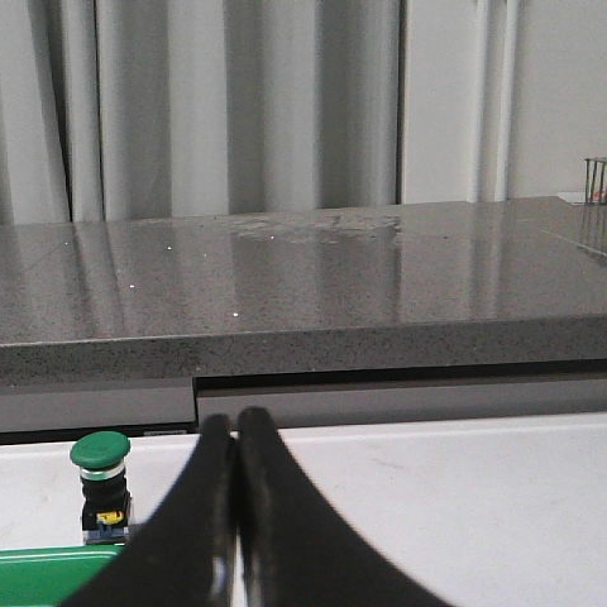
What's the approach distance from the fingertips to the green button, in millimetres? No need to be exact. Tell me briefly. The green button is 242 mm ahead.
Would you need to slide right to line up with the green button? nope
